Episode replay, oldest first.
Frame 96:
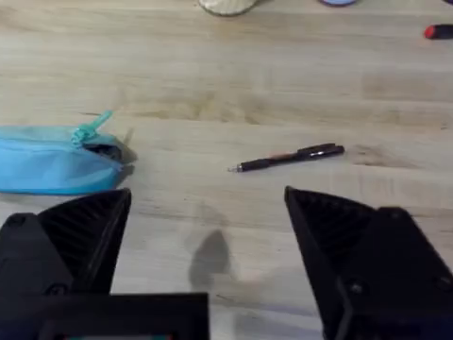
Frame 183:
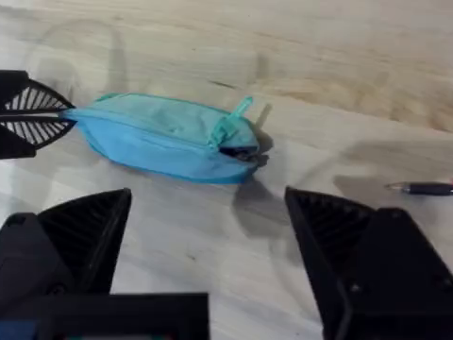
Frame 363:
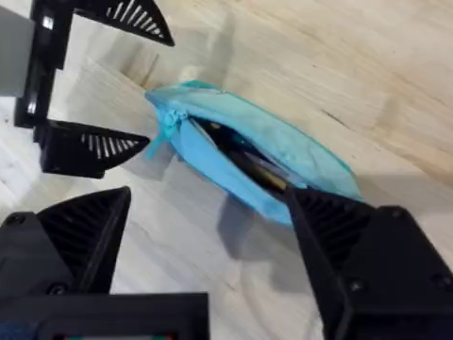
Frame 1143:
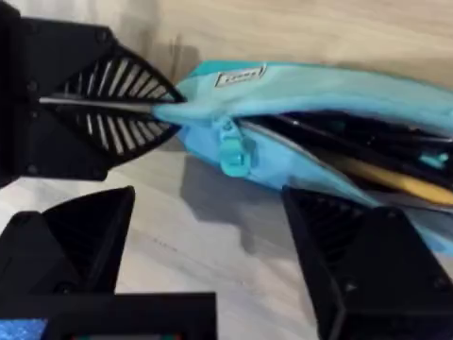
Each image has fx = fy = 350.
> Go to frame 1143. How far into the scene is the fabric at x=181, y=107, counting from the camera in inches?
7.7
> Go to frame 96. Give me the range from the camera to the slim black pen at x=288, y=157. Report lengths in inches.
17.1
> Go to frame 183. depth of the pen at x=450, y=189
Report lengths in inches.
13.4
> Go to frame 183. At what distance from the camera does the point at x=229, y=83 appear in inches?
16.0
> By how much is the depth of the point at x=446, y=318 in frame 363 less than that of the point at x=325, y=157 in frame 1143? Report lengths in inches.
5.0
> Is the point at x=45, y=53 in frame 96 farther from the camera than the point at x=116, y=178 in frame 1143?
yes
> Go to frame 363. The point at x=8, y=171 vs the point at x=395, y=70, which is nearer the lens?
point at x=395, y=70
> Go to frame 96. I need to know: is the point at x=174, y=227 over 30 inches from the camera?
no
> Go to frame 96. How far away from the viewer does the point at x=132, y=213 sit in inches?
16.9
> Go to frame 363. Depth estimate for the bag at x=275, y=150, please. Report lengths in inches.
11.0
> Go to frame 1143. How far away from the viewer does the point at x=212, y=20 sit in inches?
10.9
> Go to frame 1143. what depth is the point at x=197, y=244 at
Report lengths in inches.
12.4
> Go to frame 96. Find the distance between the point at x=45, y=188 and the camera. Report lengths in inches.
16.3
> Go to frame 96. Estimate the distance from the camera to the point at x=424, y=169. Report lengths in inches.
16.9
